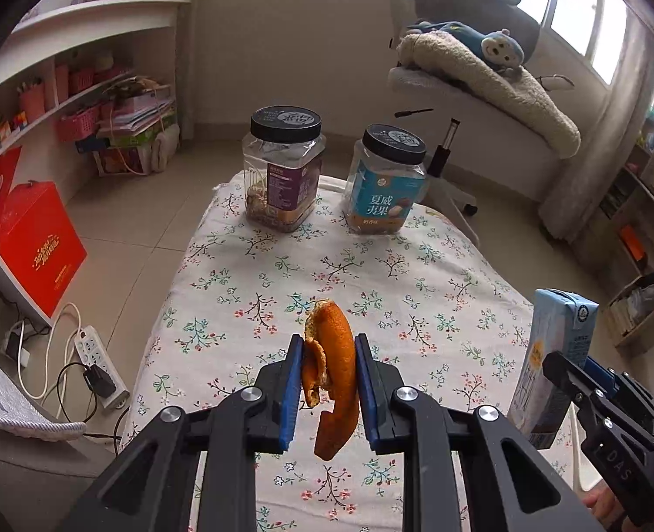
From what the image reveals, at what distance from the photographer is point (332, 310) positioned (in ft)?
0.362

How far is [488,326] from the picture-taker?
0.349 m

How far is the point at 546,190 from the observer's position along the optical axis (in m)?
1.199

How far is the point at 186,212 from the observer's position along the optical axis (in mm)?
793

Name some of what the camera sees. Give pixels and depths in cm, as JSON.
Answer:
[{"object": "table", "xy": [421, 268], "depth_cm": 39.7}, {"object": "blue-label jar", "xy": [388, 181], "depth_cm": 34.9}, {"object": "purple-label jar", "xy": [283, 172], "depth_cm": 32.1}, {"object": "orange peel", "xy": [332, 376], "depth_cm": 10.0}]

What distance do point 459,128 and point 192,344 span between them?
4.477ft

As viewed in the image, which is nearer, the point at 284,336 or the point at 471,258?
the point at 284,336

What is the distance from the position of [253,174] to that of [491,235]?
1051mm

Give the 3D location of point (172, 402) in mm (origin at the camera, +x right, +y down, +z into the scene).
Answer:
(-158, 136, 213)

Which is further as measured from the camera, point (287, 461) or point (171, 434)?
point (287, 461)

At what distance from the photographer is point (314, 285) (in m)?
0.346

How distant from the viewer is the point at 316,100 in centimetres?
104.0

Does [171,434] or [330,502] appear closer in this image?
[171,434]

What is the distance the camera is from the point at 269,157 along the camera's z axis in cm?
31.3

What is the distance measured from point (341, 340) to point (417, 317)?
0.871 ft

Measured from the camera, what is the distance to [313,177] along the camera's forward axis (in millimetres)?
379

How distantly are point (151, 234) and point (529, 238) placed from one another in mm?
1634

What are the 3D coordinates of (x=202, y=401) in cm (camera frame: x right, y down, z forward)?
(-12.5, 13.4, 22.4)
